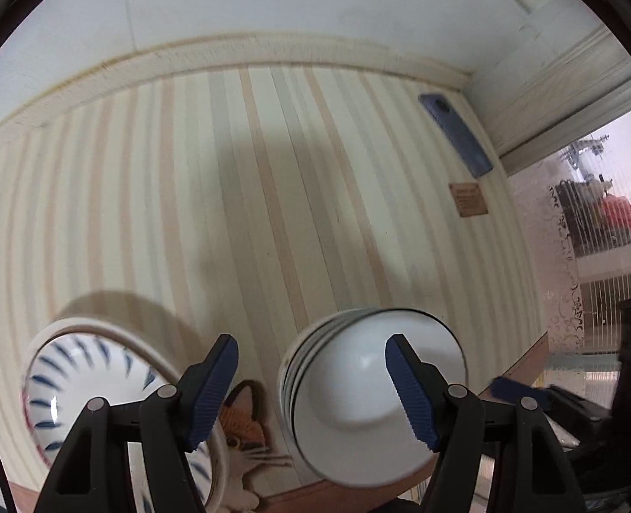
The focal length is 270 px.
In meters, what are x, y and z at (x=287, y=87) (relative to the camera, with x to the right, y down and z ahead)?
(-0.032, -0.200, 0.268)

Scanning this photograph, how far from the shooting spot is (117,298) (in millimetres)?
178

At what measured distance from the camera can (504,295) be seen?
11.90 inches

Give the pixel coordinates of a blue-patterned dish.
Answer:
(79, 384)

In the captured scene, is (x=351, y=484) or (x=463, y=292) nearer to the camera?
(x=351, y=484)

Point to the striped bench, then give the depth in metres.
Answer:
[222, 189], 0.223 metres

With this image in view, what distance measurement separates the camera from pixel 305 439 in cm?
12.0

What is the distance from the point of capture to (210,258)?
20.9 cm

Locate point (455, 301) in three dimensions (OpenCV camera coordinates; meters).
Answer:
(0.160, 0.049, 0.271)

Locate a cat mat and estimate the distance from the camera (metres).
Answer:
(244, 423), 0.185 metres

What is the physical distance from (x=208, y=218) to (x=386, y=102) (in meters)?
0.273

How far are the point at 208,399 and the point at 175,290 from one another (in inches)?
5.65

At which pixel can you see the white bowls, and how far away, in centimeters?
[365,410], 16.4 centimeters

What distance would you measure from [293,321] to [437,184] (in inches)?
9.38

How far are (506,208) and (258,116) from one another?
0.381 m

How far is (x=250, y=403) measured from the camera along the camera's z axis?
19.1 cm

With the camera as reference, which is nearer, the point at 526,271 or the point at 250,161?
the point at 250,161

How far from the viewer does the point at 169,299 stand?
0.192 meters

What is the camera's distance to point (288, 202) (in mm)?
238

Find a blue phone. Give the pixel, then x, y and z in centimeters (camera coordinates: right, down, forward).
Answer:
(456, 135), at (21.2, -18.4, 33.2)

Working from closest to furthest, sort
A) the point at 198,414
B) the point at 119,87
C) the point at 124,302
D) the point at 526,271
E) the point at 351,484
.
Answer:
the point at 198,414 < the point at 351,484 < the point at 124,302 < the point at 119,87 < the point at 526,271

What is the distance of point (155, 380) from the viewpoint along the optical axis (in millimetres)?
145
